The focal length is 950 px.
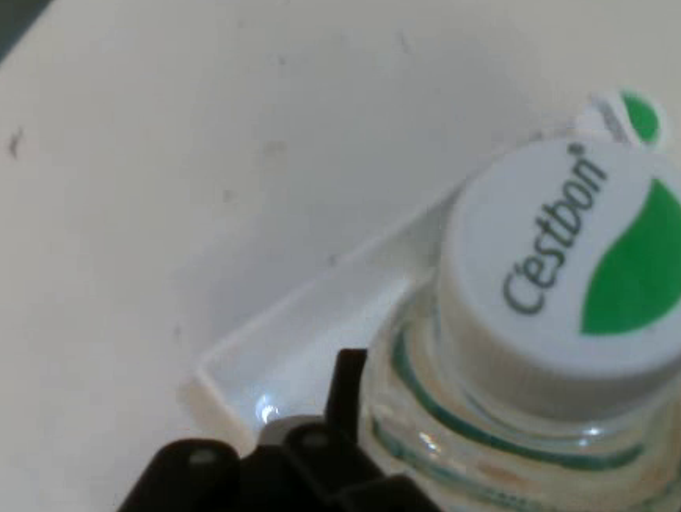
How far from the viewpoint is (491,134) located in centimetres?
53.3

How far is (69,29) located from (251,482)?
19.03 inches

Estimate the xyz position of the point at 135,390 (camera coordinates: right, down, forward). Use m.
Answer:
(-0.102, 0.067, 0.475)

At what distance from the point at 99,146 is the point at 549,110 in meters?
0.255

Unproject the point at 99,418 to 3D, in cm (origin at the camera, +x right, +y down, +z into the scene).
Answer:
(-11.9, 8.0, 47.0)

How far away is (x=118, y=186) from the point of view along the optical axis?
1.706 feet

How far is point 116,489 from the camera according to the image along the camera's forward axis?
17.99 inches

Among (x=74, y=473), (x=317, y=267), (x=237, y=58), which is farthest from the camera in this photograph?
(x=237, y=58)

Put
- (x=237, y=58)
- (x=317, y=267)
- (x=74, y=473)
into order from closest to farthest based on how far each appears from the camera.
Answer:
(x=74, y=473)
(x=317, y=267)
(x=237, y=58)

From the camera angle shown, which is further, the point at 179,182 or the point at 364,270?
the point at 179,182

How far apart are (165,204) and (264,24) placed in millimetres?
130

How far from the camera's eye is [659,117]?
0.519m

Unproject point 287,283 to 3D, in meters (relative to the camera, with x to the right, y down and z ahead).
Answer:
(-0.028, 0.015, 0.499)

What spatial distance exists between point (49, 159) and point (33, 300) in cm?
8.4

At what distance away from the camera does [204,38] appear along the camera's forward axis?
0.558m

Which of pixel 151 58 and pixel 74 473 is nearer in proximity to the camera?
pixel 74 473

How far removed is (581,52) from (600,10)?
0.033 m

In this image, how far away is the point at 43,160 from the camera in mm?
526

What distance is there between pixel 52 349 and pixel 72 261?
4.9cm

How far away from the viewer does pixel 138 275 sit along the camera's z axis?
1.638 feet

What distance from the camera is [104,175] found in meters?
0.522

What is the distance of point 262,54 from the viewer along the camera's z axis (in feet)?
1.818

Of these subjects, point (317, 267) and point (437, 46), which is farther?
point (437, 46)
